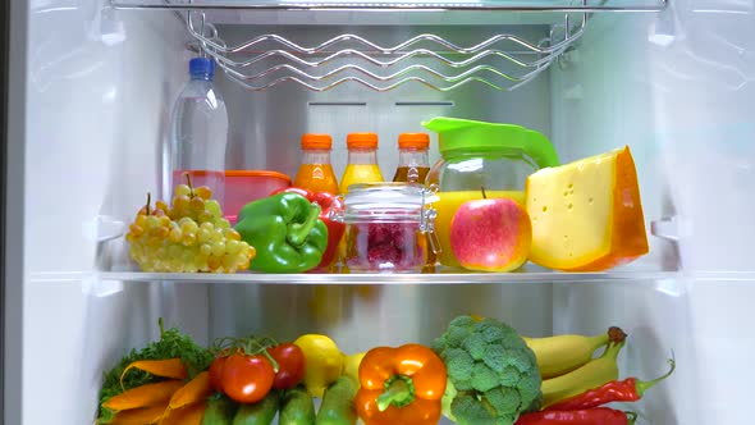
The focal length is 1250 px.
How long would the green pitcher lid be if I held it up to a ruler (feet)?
0.5 ft

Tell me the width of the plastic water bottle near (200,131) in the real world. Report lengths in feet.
0.2 ft

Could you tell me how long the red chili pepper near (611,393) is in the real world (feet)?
0.4 ft

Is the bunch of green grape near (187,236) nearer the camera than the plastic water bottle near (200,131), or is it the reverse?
the bunch of green grape

